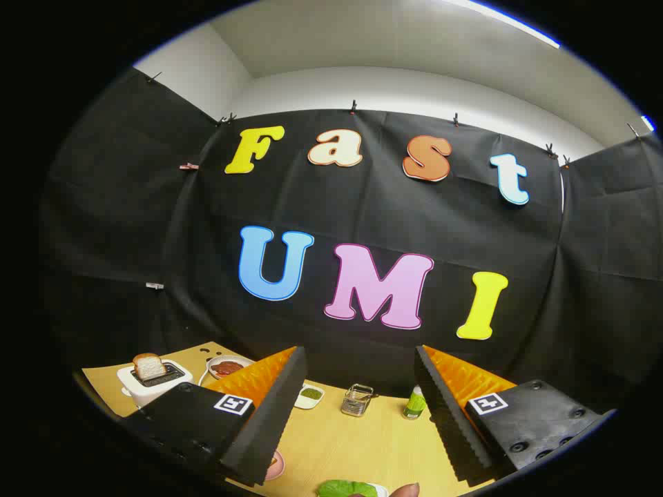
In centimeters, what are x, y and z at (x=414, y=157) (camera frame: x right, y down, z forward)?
(30.4, -40.9, 76.9)

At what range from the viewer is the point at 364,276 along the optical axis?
0.76m

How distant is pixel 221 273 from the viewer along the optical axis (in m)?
0.92

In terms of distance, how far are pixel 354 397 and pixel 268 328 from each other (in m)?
0.46

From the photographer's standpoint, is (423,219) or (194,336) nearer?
(423,219)

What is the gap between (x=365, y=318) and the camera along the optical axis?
0.74 meters

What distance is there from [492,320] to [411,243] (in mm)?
453

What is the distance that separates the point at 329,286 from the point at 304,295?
10.5 cm

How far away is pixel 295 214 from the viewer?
33.45 inches

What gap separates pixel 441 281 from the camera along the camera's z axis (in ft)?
2.27

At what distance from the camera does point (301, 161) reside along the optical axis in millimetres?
878

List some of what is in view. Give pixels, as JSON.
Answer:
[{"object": "wire basket", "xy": [357, 400]}, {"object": "wooden table", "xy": [345, 442]}, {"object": "leafy greens", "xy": [347, 489]}, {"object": "white tray", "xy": [382, 489]}, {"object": "white toaster", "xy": [148, 386]}]

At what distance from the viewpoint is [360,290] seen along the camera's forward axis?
29.73 inches

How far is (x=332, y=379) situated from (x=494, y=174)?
3.731ft

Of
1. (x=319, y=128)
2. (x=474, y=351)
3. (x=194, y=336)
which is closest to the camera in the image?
(x=474, y=351)

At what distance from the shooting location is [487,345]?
61.9cm

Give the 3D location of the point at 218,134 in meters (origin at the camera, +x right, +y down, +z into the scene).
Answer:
(-0.700, -0.766, 1.057)

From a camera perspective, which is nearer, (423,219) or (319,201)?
(423,219)
